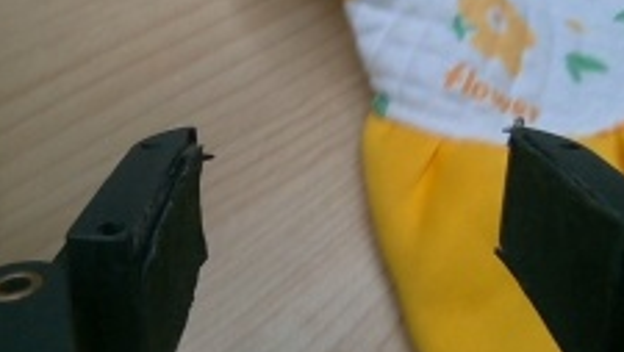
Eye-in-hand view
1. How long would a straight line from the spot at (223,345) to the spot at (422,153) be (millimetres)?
approx. 76 mm
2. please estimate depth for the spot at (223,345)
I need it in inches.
approx. 6.1 in
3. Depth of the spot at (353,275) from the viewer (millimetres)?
approx. 165 mm
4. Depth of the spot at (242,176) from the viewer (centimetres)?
approx. 17.9 cm
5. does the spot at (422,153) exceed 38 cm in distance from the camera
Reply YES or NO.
NO
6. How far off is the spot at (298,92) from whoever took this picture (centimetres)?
approx. 19.6 cm
